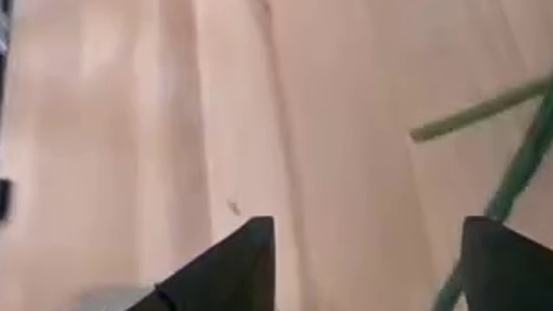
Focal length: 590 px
Q1. Judging by depth only, is pixel (59, 70) nearer to the viewer than pixel (415, 24)? Answer in JSON.
A1. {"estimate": false}

Q2. Which would the camera see as farther away: pixel (389, 74) or pixel (502, 132)? Answer in JSON.
A2. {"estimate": "pixel (389, 74)"}

Q3. Seen from the camera, which is farther off, pixel (500, 147) or pixel (329, 176)? Answer in JSON.
A3. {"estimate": "pixel (329, 176)"}

